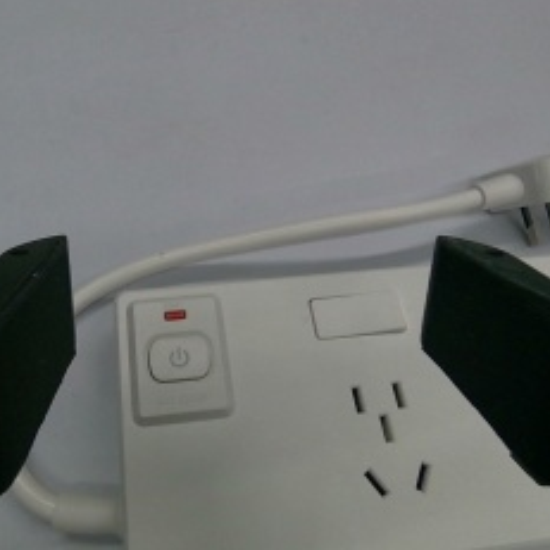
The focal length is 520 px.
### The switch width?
19 mm

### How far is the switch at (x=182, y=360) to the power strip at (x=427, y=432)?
75 mm

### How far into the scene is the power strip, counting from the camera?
151 mm

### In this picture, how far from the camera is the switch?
155 mm

